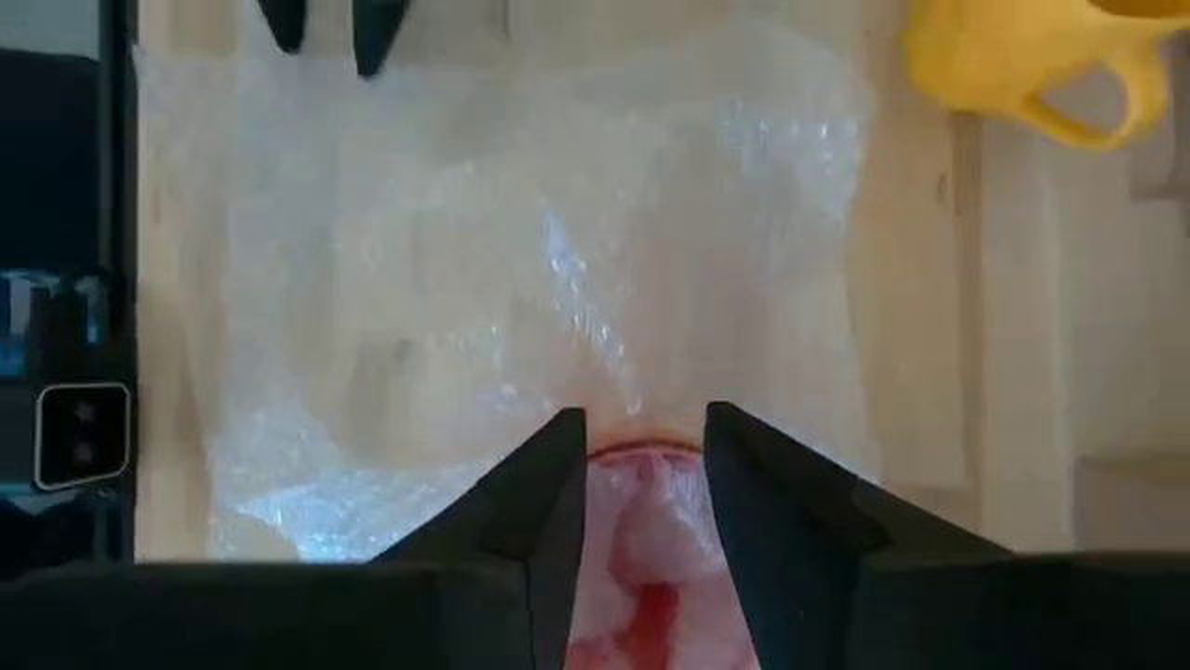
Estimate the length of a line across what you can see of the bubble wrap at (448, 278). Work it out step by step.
True size ≈ 33.6 cm
Edge pixels: (154, 283), (842, 272)
Apparent size = √((842 − 154)² + (283 − 272)²) = 688 px
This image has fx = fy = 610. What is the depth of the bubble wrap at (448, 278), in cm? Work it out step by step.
Depth = focal length × true size ÷ apparent size = 610 × 33.6 ÷ 688 = 29.8 cm
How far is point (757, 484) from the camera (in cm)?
7.9
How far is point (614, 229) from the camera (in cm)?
29.7
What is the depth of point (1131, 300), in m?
0.29
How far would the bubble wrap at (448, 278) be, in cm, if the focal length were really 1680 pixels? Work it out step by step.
Depth = focal length × true size ÷ apparent size = 1680 × 33.6 ÷ 688 = 82.0 cm
